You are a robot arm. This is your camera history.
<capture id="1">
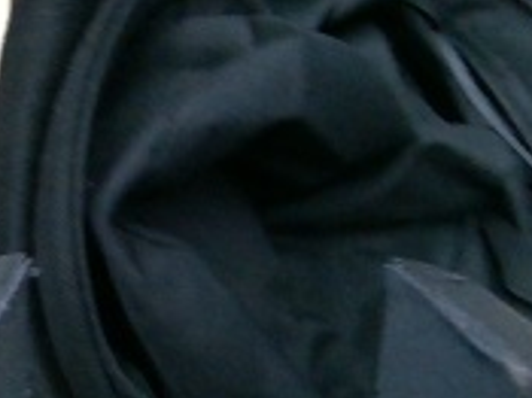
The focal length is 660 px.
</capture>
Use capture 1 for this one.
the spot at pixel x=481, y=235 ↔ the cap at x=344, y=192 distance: 0.05 metres.
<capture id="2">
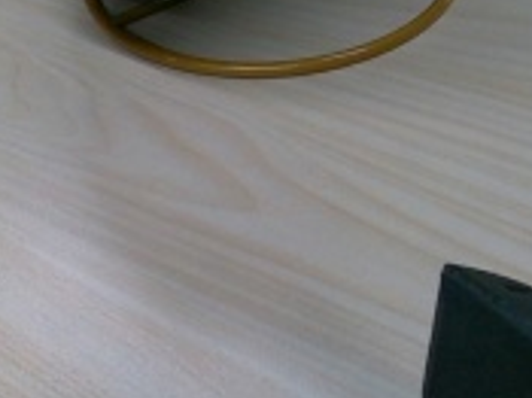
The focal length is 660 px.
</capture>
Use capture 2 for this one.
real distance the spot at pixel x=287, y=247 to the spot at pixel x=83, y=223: 0.06 metres.
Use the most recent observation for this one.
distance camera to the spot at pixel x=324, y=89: 0.25 metres.
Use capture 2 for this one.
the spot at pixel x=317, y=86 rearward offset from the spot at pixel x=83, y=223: 0.04 metres.
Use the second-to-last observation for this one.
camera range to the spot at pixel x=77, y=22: 0.17 metres.
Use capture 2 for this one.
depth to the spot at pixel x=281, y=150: 0.22 metres.
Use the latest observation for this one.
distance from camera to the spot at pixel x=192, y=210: 0.21 metres.
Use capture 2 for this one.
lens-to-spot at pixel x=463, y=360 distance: 0.10 metres.
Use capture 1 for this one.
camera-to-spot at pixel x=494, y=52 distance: 0.25 metres.
